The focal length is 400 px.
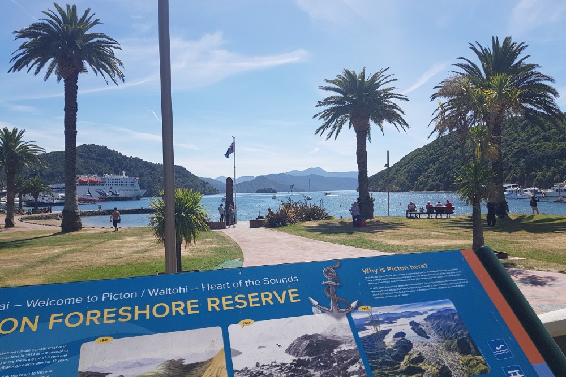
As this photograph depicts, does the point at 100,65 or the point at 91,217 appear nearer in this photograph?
the point at 100,65

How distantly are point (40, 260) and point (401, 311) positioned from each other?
13.2 metres

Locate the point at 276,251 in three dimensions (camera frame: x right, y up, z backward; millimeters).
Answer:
(-215, -2076, -13062)

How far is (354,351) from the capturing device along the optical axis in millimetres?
2164

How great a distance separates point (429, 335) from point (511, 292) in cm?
77

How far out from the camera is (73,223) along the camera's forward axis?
23688mm

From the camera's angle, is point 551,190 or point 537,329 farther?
point 551,190

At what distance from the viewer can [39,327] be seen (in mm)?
2027

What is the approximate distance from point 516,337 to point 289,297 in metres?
1.40

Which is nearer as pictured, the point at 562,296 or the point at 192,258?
the point at 562,296

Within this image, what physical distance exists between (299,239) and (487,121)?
8196 millimetres

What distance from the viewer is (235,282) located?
239 cm

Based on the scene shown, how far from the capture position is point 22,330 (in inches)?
79.2

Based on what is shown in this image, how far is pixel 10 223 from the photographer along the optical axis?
95.9 ft

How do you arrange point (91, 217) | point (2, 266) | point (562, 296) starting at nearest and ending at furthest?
1. point (562, 296)
2. point (2, 266)
3. point (91, 217)

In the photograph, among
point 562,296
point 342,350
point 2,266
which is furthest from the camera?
point 2,266

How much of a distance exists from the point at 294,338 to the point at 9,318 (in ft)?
4.89

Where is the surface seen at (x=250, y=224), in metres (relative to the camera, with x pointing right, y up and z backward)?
(-1.99, -2.18, -24.14)

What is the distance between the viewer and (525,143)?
67812 millimetres

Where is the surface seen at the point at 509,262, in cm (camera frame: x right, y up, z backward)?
(562, -184, -980)

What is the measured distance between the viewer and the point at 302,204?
91.9 ft

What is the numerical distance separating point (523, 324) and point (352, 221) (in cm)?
2049

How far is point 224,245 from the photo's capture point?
14828 mm
